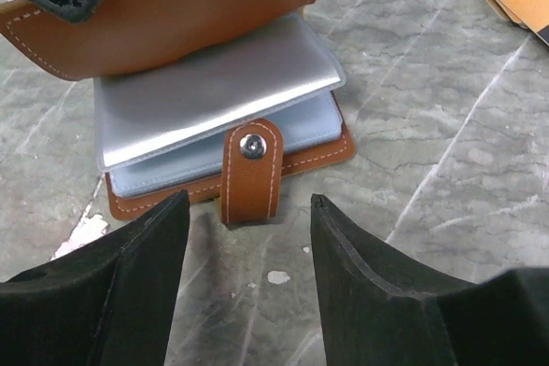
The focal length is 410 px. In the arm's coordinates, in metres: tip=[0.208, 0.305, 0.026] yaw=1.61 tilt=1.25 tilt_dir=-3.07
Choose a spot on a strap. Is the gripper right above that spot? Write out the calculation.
Strap: pixel (252, 168)
Where the gripper would land: (248, 204)
Error right in the picture ≈ 0.002 m
Error up in the picture ≈ 0.012 m
Picture right, in the arm's axes = (cos(yaw), sin(yaw)) = (cos(1.61), sin(1.61)) = (-0.039, 0.999)
Picture up, in the arm's axes = (-sin(yaw), cos(yaw)) = (-0.999, -0.039)
Move = error right × picture right + error up × picture up = 0.002 × (-0.039, 0.999) + 0.012 × (-0.999, -0.039) = (-0.012, 0.002) m
New position = tip + move = (0.208, 0.305) + (-0.012, 0.002) = (0.196, 0.307) m
Distance to move = √((-0.012)² + 0.002²) = 0.012 m
Lined up (within 0.02 m)? 0.012 < 0.02, so yes
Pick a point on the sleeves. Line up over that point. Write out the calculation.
Sleeves: pixel (215, 98)
Where the gripper would land: (248, 204)
Error right in the picture ≈ -0.010 m
Error up in the picture ≈ 0.034 m
Picture right, in the arm's axes = (cos(yaw), sin(yaw)) = (cos(1.61), sin(1.61)) = (-0.039, 0.999)
Picture up, in the arm's axes = (-sin(yaw), cos(yaw)) = (-0.999, -0.039)
Move = error right × picture right + error up × picture up = -0.010 × (-0.039, 0.999) + 0.034 × (-0.999, -0.039) = (-0.034, -0.011) m
New position = tip + move = (0.208, 0.305) + (-0.034, -0.011) = (0.174, 0.294) m
Distance to move = √((-0.034)² + (-0.011)²) = 0.036 m
Lined up before the move (within 0.02 m)? 0.036 ≥ 0.02, so no
